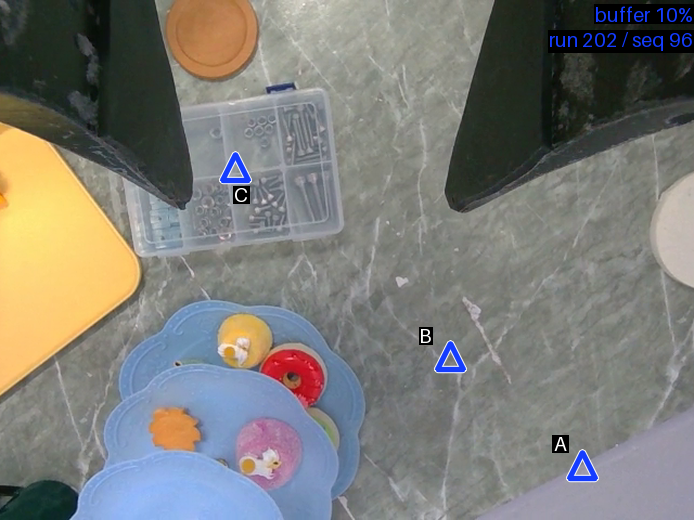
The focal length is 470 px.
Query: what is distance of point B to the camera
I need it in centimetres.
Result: Around 50.0 cm
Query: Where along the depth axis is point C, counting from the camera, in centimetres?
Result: Around 42.8 cm
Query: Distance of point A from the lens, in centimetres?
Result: Around 51.9 cm
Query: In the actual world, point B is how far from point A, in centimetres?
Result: Around 18.5 cm
